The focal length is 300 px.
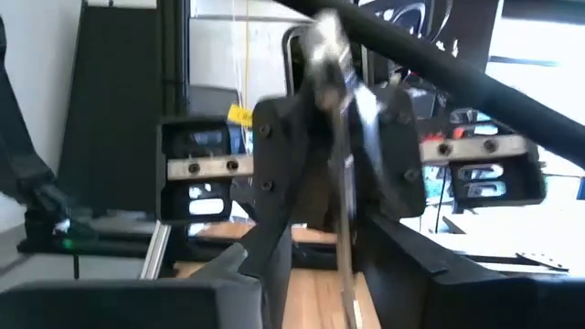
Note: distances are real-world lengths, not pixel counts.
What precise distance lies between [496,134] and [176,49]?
45.7 cm

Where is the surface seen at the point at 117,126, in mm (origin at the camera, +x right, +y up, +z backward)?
(-1413, 301, -2295)

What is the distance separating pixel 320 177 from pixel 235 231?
0.567m

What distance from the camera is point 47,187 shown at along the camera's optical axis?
19.79 inches

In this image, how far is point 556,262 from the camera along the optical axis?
58.3 cm

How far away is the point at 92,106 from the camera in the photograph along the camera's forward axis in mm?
2276

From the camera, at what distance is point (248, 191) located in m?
0.147

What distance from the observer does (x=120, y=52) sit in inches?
87.30

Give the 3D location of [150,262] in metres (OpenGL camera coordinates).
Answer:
(-0.232, -0.154, -0.462)

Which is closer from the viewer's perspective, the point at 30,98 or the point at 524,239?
the point at 524,239

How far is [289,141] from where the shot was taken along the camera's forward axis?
124 mm

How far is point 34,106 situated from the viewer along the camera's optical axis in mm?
2033

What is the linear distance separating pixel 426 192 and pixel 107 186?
2.778 meters

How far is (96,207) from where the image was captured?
2.421 m

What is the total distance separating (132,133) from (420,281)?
2.615 meters

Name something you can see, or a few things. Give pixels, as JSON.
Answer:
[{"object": "thin silver wrench", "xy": [345, 183]}]

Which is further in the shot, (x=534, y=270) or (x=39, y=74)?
(x=39, y=74)

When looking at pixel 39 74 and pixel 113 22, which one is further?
pixel 113 22
